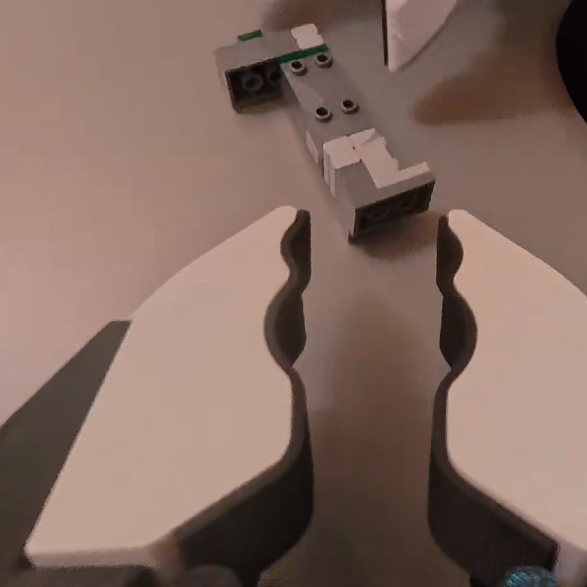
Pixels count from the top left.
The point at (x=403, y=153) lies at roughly 190 mm from the camera.
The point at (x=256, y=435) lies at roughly 77 mm from the camera.
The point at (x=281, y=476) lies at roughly 72 mm from the camera.
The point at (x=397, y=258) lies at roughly 180 mm from the camera.
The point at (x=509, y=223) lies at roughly 182 mm from the camera.
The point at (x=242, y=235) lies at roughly 115 mm from the camera.
